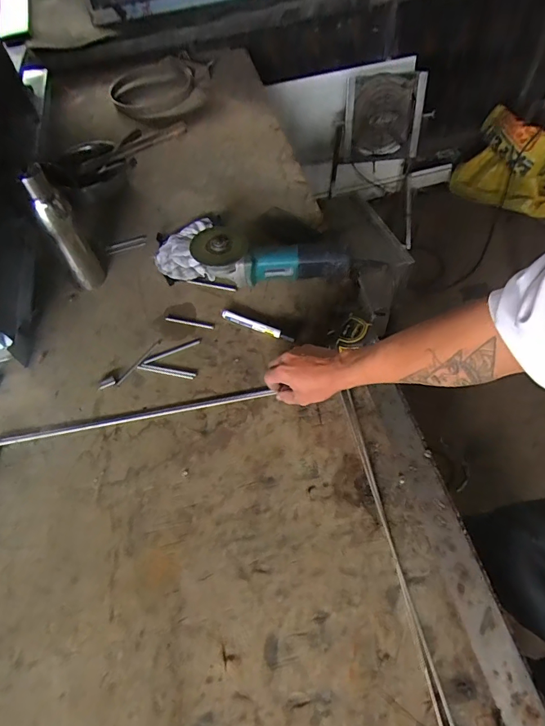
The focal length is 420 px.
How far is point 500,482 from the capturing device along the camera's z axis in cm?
133.6

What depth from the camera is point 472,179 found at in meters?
2.16

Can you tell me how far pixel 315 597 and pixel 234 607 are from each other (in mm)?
101

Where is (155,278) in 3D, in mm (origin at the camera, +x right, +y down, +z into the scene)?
(-234, -169, 837)

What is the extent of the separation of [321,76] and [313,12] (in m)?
0.20

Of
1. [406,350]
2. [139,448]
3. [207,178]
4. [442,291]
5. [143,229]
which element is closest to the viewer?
[406,350]

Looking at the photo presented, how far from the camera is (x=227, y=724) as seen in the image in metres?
0.46

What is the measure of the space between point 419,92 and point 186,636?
1.84 m

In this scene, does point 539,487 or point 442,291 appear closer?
point 539,487

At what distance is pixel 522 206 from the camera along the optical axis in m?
2.06

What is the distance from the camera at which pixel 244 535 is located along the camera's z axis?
55.6cm

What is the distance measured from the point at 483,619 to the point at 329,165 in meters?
1.91

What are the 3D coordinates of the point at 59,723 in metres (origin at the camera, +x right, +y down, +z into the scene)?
(-0.235, 0.397, 0.463)

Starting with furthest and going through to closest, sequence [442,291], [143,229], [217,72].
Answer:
[442,291], [217,72], [143,229]

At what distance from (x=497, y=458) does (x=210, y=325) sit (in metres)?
1.12

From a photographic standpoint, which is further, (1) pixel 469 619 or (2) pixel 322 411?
(2) pixel 322 411

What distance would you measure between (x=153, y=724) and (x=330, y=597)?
23.5cm

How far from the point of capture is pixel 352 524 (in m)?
0.56

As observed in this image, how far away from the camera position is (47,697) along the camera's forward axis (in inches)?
18.74

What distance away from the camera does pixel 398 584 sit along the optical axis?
520 millimetres

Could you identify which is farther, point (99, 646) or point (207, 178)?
point (207, 178)

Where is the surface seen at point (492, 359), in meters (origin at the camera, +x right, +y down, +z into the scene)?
(0.205, -0.003, 0.392)

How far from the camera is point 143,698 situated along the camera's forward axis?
1.548 ft
